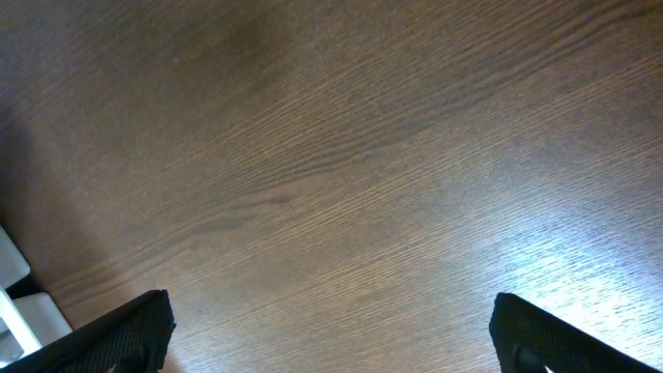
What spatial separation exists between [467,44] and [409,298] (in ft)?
0.642

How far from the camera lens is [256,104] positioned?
264 millimetres

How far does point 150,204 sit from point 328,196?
0.527 feet

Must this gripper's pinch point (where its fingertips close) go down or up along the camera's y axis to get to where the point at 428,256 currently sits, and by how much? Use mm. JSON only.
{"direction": "down", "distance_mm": 21}

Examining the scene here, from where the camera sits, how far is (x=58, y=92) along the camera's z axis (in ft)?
0.959

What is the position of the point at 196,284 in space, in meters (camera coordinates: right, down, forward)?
(-0.119, 0.090, 0.302)

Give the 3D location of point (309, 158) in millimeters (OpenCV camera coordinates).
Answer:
(-15, -21, 264)

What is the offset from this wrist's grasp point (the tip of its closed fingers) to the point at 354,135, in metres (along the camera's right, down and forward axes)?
(0.020, -0.073, 0.160)

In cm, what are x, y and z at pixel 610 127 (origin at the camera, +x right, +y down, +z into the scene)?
(19.1, -3.9, 22.5)

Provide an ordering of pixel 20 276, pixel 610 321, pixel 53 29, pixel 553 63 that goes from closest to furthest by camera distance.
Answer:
pixel 553 63 < pixel 610 321 < pixel 53 29 < pixel 20 276

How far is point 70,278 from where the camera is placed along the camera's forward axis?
32.6 cm

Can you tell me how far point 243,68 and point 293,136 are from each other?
0.213 ft

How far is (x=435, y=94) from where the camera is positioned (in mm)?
240

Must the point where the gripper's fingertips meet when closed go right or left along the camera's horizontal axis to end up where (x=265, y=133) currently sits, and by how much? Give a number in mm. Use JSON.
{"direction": "left", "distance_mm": 50}

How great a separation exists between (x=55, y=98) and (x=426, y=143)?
1.049 ft

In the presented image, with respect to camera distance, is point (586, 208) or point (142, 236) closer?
point (586, 208)

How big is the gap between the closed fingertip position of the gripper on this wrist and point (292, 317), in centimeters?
21.4

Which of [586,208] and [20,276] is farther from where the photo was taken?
[20,276]

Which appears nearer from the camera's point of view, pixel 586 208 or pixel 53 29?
pixel 586 208

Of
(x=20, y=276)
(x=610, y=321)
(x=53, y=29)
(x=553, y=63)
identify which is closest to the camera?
(x=553, y=63)

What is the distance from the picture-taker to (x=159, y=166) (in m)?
0.288

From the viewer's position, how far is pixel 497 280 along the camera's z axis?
256 millimetres

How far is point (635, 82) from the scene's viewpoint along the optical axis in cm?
21.8

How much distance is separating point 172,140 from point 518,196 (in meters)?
0.276

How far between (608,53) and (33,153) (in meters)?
0.468

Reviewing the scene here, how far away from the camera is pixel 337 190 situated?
0.869 ft

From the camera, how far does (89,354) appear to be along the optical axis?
2.53 inches
